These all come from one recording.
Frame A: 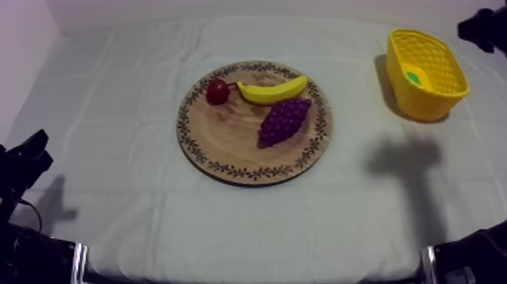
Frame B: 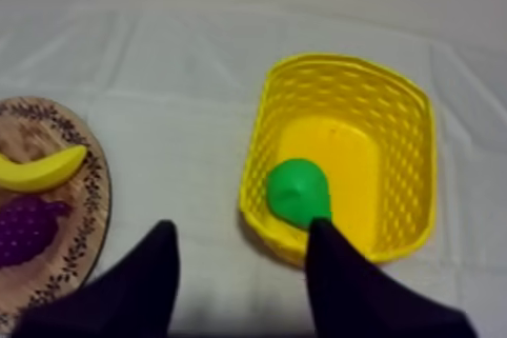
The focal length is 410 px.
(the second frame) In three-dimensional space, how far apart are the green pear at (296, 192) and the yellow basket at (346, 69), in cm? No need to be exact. 14
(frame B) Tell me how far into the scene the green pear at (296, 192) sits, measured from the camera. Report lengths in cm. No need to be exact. 39
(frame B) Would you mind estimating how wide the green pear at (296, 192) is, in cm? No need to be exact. 6
